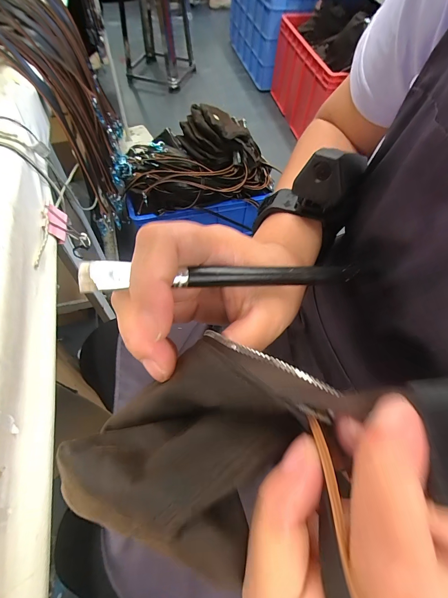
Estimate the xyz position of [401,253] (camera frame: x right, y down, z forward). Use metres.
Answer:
(0.093, -0.024, 0.154)

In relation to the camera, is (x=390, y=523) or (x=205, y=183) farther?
(x=205, y=183)

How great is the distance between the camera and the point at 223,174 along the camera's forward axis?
101.0 cm

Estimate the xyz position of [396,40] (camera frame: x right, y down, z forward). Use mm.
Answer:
(113, -169, 192)

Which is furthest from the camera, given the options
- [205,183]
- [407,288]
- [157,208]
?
[157,208]

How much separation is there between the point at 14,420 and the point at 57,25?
79.0cm

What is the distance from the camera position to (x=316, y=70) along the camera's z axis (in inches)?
51.98

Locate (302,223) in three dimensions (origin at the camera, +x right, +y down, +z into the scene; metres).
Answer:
(0.056, -0.054, 0.210)

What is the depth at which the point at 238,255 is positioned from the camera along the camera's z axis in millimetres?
146

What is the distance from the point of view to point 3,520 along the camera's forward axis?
19.2 centimetres

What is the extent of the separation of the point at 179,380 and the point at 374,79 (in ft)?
0.841

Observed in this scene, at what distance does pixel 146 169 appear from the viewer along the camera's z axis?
107.4 cm

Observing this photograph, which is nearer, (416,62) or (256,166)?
(416,62)

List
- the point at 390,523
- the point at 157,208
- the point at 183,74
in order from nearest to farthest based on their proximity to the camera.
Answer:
the point at 390,523
the point at 157,208
the point at 183,74

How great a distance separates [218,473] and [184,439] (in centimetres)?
2.1

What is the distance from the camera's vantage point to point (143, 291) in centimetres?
11.2

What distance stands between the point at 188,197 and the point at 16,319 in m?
0.865

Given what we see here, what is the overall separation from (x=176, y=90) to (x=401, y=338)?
2810 mm

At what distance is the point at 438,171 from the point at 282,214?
0.329ft

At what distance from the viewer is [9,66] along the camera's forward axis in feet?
1.321

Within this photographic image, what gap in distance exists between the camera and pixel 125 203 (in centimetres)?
114.5

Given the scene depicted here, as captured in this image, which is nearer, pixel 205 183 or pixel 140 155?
pixel 205 183

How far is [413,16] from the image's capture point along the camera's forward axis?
177 millimetres
